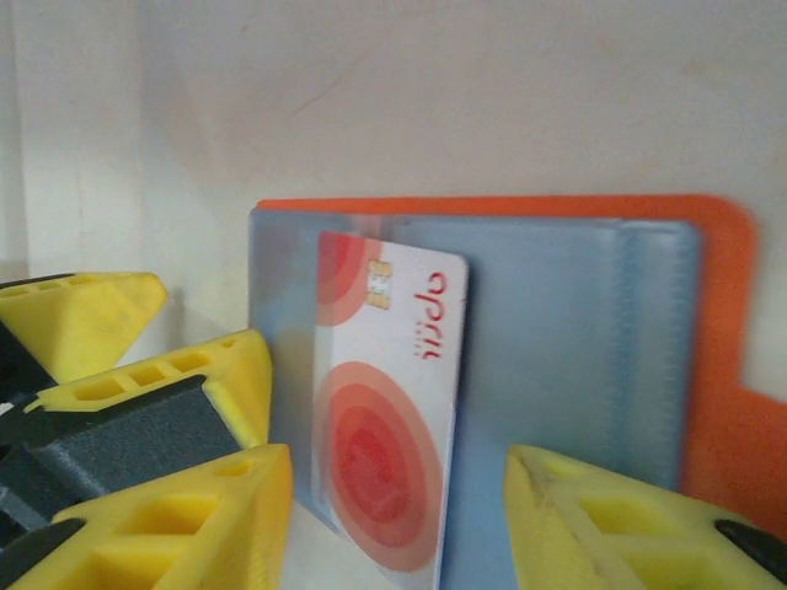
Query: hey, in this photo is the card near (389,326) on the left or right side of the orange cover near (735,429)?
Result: left
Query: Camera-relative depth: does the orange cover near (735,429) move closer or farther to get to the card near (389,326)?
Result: farther
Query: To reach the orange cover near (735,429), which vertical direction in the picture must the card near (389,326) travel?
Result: down
